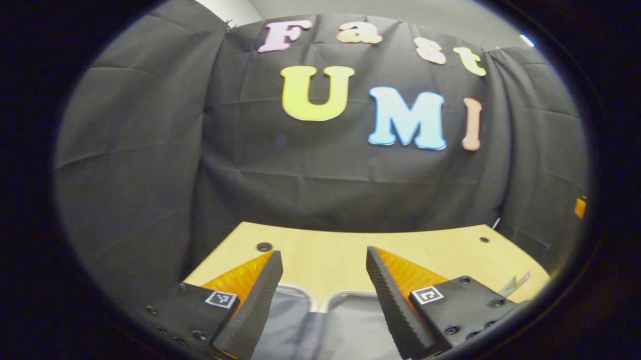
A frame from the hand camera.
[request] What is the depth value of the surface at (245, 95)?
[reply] approximately 0.908 m
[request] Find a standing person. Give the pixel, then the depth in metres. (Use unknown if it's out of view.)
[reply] unknown
